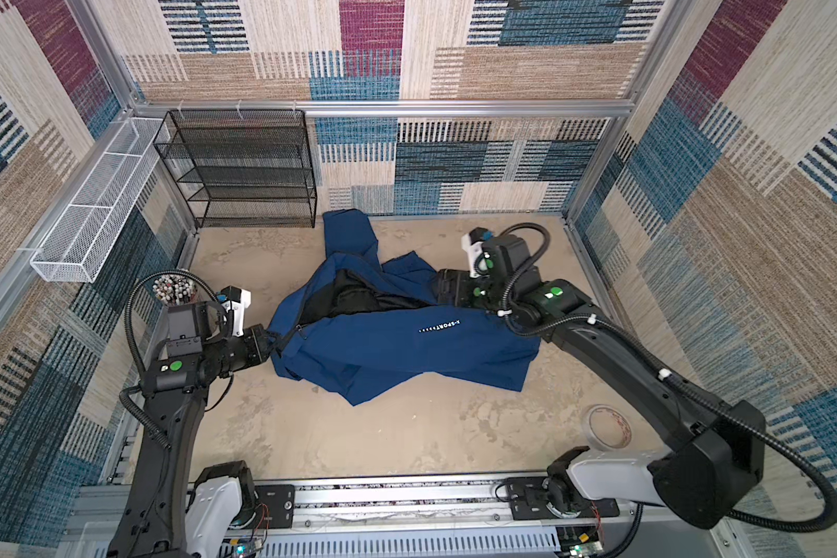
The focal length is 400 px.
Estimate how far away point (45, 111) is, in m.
0.709
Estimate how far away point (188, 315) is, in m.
0.589
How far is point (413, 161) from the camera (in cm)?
111.7
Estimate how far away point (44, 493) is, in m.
0.692
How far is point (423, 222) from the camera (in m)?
1.239
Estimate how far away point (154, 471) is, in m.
0.441
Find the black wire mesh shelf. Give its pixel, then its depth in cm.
(234, 168), 111.9 cm
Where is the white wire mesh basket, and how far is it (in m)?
(75, 250), 0.713 m
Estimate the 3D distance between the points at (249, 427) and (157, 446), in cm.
41.3
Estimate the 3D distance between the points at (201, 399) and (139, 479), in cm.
11.5
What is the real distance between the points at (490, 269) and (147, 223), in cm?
87.2
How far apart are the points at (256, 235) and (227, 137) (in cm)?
29.5
